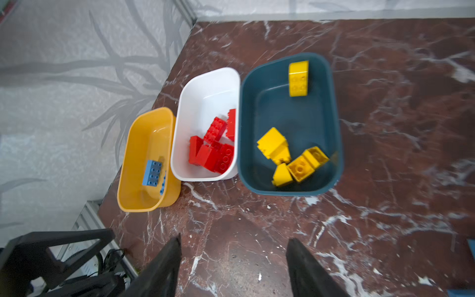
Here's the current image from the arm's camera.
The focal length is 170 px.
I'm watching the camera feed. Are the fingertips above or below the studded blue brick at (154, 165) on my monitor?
below
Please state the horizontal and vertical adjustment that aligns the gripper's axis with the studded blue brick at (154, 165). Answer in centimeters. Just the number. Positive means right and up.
[-20.3, -15.1]
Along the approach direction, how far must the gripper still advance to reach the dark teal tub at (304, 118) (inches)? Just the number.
10.6
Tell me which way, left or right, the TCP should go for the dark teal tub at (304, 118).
right
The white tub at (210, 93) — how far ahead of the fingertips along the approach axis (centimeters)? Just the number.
41.3
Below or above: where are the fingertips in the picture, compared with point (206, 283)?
above
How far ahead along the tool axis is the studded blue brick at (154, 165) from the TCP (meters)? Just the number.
0.325
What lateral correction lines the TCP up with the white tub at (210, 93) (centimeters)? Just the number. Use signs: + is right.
-5.2
